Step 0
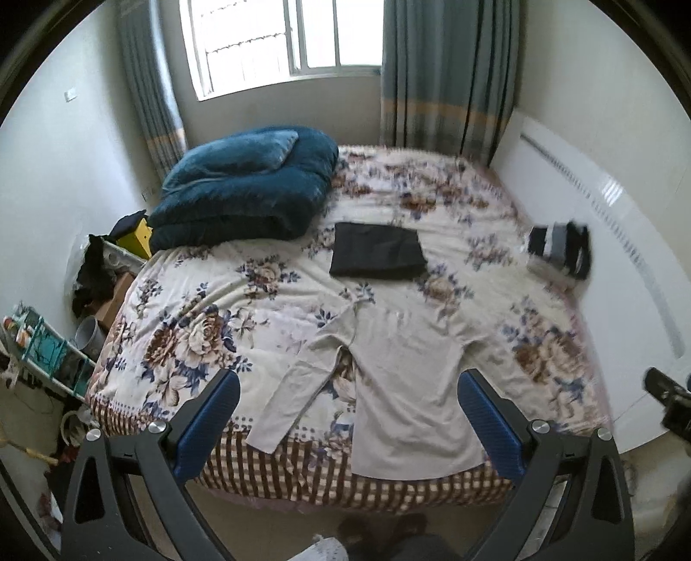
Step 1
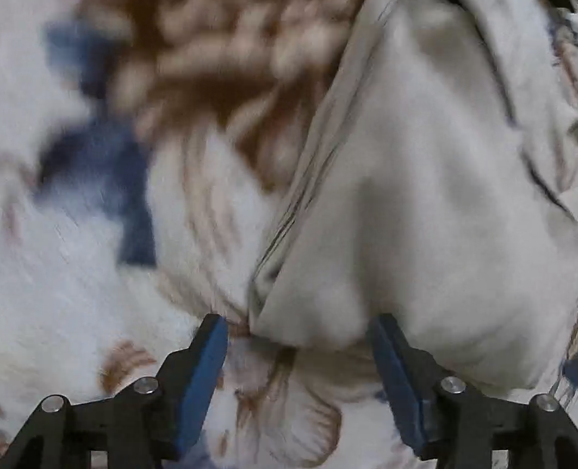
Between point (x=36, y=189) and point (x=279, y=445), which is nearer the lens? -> point (x=36, y=189)
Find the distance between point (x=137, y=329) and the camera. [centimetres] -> 11.8 cm
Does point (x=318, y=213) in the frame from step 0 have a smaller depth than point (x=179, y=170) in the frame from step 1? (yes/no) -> no
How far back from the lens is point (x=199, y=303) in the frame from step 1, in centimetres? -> 12.7 cm
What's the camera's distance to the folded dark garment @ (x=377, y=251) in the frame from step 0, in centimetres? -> 89.8 cm
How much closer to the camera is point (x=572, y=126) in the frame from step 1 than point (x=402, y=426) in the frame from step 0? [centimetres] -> 29.8 cm
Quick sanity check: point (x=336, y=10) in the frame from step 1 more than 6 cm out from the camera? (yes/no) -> yes
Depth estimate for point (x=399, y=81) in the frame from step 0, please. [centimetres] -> 121.3 cm
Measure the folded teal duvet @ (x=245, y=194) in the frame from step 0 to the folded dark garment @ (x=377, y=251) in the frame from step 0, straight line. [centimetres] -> 52.7 cm
